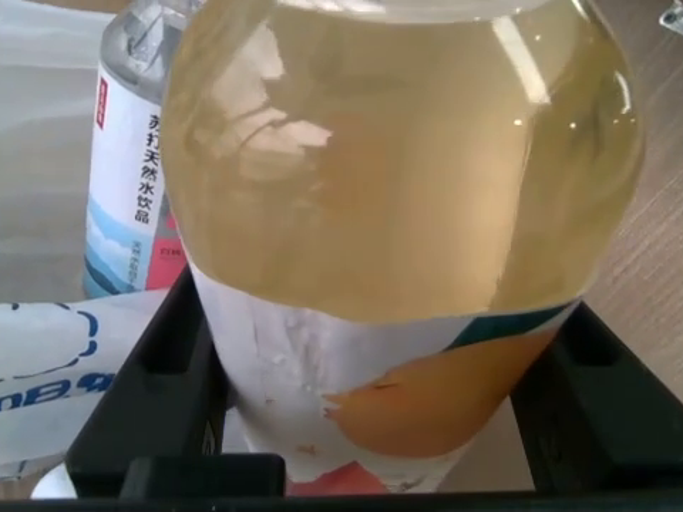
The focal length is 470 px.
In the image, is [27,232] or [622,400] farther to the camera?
[27,232]

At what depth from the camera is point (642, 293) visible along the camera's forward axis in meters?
0.32

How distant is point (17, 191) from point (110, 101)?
0.15 meters

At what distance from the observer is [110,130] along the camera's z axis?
0.14 m

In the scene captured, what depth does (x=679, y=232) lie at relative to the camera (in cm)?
30.5

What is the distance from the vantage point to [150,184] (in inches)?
5.86

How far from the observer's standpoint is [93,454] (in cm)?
6.7

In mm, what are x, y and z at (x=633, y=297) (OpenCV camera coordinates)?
(200, 29, 328)

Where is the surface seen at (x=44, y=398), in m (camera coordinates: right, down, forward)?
(-0.103, 0.050, 0.155)

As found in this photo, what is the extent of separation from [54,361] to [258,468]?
0.364 ft

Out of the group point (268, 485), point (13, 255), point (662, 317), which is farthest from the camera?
point (662, 317)

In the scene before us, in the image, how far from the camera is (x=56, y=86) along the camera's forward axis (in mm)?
234

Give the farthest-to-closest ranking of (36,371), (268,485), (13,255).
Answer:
(13,255)
(36,371)
(268,485)

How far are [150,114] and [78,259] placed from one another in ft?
0.46

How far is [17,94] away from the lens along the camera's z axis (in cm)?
22.6

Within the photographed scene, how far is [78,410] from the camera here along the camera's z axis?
0.545ft

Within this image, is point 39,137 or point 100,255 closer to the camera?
point 100,255

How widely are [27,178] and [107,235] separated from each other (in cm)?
12.3

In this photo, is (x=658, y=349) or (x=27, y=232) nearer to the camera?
(x=27, y=232)

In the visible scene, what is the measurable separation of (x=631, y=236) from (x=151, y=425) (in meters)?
0.34

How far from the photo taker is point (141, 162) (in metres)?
0.14

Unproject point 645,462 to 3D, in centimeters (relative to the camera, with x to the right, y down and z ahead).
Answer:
(4.2, 2.9, 6.6)

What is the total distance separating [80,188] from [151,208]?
140mm
